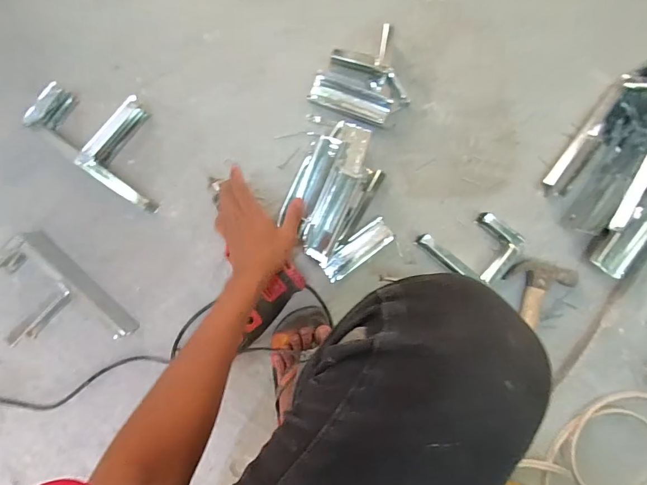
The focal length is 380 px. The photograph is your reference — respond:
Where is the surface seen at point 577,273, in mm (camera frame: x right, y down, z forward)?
(443, 54, 663)

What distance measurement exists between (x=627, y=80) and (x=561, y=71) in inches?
3.99

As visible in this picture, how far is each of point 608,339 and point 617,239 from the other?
176 millimetres

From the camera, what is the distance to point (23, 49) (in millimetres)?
628

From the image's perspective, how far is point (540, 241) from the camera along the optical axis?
0.698m

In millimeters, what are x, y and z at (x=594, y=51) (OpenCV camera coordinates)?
(492, -346, 688)

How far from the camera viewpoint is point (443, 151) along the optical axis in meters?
0.669

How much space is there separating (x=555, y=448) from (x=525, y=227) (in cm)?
38.7

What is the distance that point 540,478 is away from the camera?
0.659m

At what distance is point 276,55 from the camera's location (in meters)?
0.666

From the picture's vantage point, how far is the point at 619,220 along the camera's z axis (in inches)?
24.51

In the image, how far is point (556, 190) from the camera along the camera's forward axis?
0.672 meters

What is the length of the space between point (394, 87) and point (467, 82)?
14.3 centimetres

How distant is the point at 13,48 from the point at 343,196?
1.965 ft

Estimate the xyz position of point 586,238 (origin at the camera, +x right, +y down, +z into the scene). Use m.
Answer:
(0.460, -0.007, 0.663)

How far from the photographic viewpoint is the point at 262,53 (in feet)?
2.178

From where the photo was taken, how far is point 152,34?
0.633 m

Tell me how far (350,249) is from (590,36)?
590 mm
